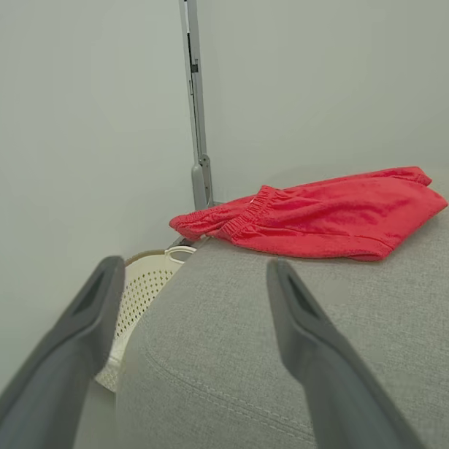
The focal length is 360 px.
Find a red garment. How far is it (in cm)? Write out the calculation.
Pixel: (324, 215)
Edge pixels: (193, 240), (446, 206)
Size in the image = √((446 - 193)² + (240 - 206)²) = 255 px
Real size ≈ 27.6 cm
Distance from the camera = focal length · real size / size in the image = 360 · 27.6 / 255 = 39.0 cm
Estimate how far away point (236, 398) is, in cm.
27.1
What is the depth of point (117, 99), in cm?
68.5
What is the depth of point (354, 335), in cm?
27.6
